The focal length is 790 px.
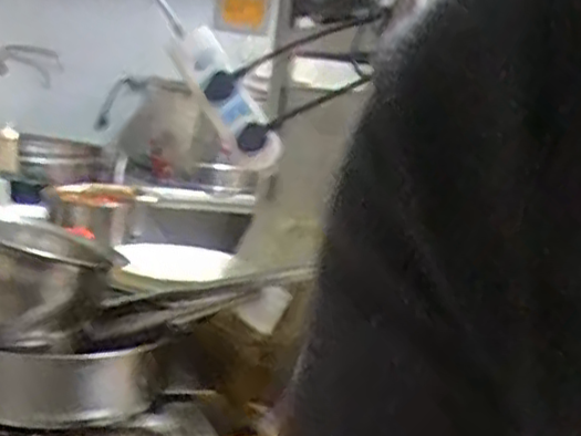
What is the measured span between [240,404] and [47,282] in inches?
13.16

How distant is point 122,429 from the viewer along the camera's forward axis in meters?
0.944

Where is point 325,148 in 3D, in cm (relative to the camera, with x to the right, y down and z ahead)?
(5.1, -10.0, 114.0)

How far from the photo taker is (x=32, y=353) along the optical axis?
852 mm

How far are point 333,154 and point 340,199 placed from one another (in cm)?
87.0

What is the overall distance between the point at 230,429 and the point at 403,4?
58.5 centimetres

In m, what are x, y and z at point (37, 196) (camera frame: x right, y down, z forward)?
(-0.582, -0.050, 1.799)

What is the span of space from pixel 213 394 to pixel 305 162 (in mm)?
341

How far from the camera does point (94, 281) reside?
0.907 meters

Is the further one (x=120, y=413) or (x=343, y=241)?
(x=120, y=413)

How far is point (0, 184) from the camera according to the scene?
1.533m

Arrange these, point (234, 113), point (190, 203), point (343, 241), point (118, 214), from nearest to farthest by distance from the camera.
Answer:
point (343, 241) → point (234, 113) → point (118, 214) → point (190, 203)

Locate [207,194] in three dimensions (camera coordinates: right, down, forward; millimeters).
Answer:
(-295, -85, 2808)

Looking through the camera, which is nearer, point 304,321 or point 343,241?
point 343,241

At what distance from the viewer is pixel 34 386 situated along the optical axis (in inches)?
33.99

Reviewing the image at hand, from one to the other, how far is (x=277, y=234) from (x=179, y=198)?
1.568 metres

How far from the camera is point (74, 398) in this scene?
0.870 m

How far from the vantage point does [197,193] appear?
109.46 inches

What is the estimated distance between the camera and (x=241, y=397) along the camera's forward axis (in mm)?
1059

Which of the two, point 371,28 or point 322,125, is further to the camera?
point 322,125

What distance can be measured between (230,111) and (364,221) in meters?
0.624

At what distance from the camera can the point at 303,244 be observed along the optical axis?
3.478 ft

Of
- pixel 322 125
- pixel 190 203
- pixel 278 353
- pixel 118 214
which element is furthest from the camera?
pixel 190 203
